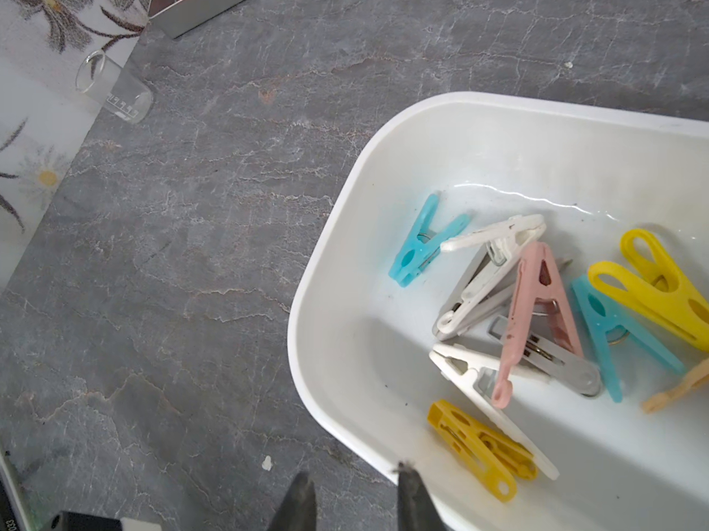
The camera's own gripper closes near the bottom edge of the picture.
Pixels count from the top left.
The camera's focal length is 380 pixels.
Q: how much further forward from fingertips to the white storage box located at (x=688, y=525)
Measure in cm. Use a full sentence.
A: The approach-axis offset between the TCP and the white storage box located at (x=688, y=525) is 3.7 centimeters.
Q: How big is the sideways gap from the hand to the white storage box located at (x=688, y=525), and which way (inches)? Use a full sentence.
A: Lining my fingers up with the white storage box located at (x=688, y=525) takes a sideways move of 5.5 inches to the right.
